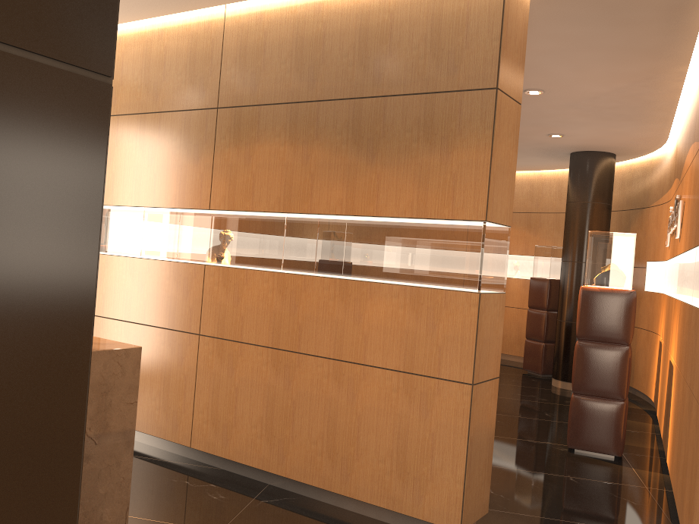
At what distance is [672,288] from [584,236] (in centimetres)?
253

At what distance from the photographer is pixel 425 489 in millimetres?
3897

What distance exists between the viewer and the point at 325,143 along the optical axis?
14.4 feet

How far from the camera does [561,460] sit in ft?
18.8

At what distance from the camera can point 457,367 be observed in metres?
3.82

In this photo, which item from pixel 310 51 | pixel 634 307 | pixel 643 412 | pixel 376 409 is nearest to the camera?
pixel 376 409

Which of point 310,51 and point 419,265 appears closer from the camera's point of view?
point 419,265

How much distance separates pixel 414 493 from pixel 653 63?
12.5 feet

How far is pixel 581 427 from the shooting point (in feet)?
19.6

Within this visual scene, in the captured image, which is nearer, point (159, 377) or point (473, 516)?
point (473, 516)

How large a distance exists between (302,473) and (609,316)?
3146 mm

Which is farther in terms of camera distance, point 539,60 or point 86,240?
point 539,60

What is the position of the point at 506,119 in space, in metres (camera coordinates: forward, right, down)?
(3.89, 0.91, -0.83)

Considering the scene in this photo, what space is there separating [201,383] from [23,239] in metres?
4.22

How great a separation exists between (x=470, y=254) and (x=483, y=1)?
1.44 meters

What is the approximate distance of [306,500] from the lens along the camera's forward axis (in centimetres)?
435

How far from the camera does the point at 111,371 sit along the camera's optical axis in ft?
8.84

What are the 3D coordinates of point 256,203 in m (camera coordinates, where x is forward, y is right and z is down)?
(4.68, -0.65, -0.41)

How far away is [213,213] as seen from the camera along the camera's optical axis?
491 cm

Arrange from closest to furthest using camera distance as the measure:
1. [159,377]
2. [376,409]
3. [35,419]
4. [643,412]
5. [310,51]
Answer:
[35,419]
[376,409]
[310,51]
[159,377]
[643,412]

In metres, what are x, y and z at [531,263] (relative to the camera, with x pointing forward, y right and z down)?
(11.54, 3.13, 0.03)

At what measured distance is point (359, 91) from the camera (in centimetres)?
425

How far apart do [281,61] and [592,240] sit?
3224 mm
